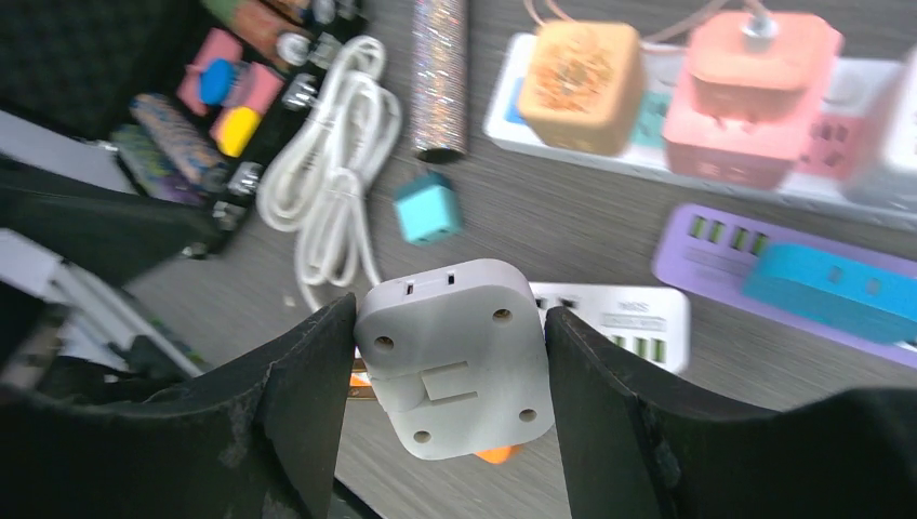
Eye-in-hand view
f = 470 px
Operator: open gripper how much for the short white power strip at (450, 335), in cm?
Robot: About 5.4 cm.
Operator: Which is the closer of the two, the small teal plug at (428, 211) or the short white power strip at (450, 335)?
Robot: The short white power strip.
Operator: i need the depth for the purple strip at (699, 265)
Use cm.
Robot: About 26.1 cm.
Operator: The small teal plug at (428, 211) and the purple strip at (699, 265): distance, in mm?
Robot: About 184 mm.
